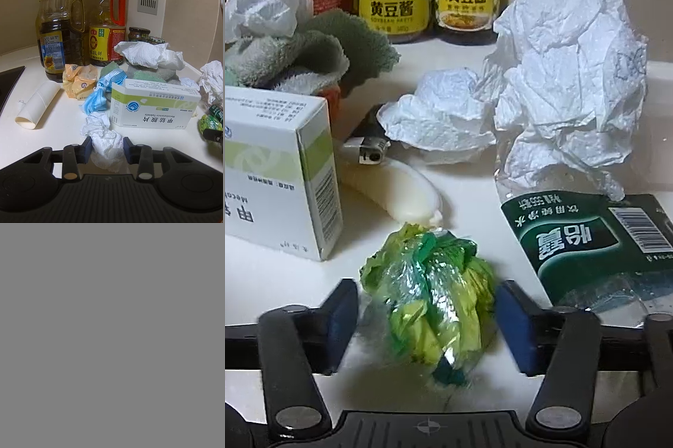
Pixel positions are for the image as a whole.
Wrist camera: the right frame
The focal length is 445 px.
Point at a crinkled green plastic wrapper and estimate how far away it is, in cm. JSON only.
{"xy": [429, 296], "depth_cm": 13.4}
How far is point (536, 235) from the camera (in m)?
0.170
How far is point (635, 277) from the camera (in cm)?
15.5
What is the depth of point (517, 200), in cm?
18.6
